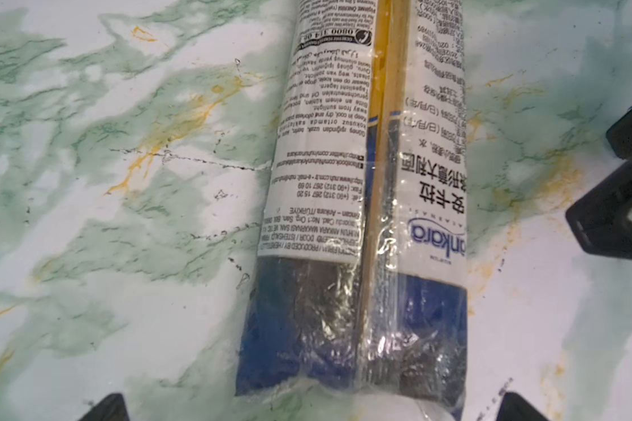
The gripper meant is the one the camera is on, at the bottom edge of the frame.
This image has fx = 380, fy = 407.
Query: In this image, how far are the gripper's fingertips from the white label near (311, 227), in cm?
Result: About 5.6 cm.
